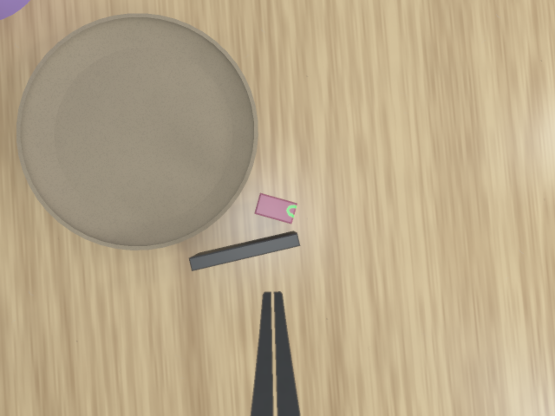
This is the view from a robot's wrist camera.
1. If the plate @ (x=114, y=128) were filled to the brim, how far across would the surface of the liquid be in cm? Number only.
14.6
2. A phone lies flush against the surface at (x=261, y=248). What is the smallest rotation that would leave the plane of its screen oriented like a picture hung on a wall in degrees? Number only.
90
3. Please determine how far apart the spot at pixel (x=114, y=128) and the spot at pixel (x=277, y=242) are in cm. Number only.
13.2
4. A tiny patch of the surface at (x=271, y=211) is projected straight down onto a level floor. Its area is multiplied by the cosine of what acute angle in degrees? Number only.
0
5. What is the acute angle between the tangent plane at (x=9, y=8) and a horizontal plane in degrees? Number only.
90
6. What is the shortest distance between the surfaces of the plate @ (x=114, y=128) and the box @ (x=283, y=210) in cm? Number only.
1.3
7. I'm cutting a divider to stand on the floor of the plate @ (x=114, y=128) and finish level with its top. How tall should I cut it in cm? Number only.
0.9
